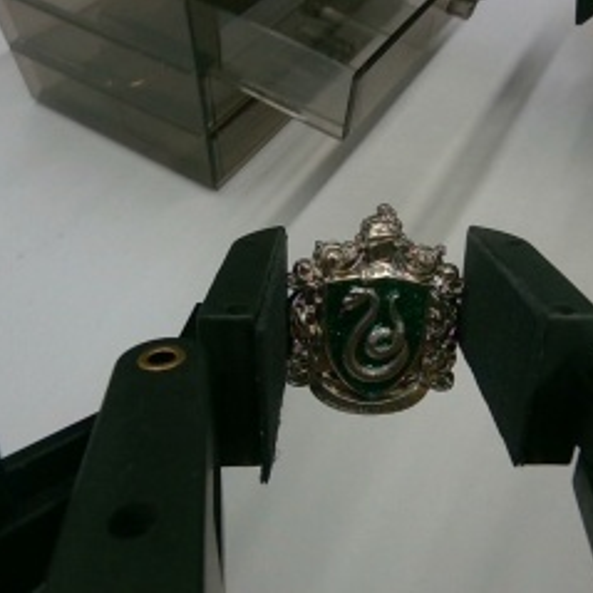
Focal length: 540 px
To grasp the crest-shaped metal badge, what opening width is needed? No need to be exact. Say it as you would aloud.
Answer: Three centimetres
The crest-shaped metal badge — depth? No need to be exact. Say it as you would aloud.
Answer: Nine centimetres
